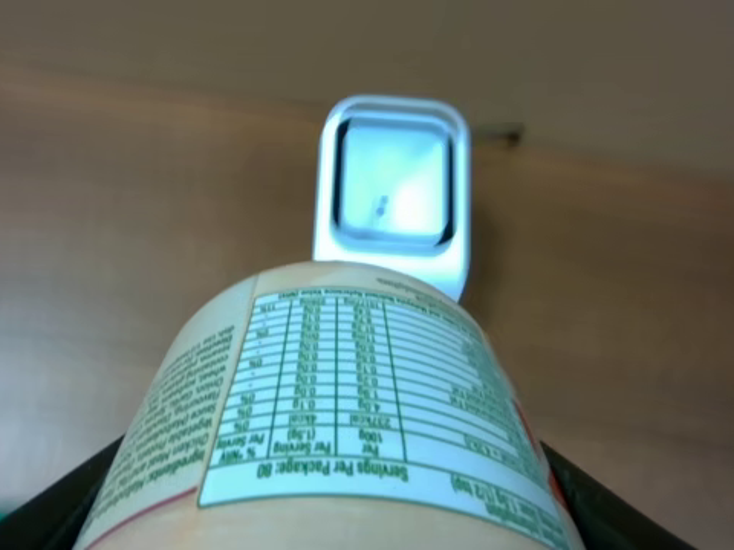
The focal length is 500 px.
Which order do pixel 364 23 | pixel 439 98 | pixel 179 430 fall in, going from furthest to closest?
pixel 439 98
pixel 364 23
pixel 179 430

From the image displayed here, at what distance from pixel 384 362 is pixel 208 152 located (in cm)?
36.3

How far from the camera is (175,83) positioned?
0.411m

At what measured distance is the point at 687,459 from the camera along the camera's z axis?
31.8 cm

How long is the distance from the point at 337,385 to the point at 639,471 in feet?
1.025

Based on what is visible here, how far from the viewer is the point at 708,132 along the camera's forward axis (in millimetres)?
405

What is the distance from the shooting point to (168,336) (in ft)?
1.024

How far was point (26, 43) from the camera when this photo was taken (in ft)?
1.276

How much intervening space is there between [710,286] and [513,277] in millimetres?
152

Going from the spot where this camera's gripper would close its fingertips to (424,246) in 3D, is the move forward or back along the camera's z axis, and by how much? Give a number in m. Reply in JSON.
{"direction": "forward", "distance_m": 0.199}

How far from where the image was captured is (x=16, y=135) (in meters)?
0.377

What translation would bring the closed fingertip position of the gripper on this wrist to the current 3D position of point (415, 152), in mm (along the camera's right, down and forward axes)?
(36, -109, 210)

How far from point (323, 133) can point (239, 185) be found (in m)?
0.107

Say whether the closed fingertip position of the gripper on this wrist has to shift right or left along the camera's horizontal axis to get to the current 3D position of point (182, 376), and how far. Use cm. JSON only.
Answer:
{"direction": "left", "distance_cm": 2.3}

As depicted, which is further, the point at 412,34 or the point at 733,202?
the point at 733,202

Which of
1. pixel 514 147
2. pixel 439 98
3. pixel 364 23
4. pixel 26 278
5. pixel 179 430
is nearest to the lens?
pixel 179 430

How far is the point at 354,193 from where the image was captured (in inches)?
11.58

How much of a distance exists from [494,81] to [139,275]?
29.7cm

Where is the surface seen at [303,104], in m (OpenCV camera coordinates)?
(-0.054, -0.145, 0.417)

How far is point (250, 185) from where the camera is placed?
0.381 m

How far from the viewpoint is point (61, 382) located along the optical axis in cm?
28.8

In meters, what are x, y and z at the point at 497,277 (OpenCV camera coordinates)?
(0.094, 0.002, 0.367)

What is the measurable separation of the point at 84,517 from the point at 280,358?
0.111 ft

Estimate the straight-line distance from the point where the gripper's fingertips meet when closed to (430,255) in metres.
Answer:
0.207

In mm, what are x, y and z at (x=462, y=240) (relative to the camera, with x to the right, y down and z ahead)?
(56, -20, 299)

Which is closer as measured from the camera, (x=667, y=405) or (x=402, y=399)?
(x=402, y=399)
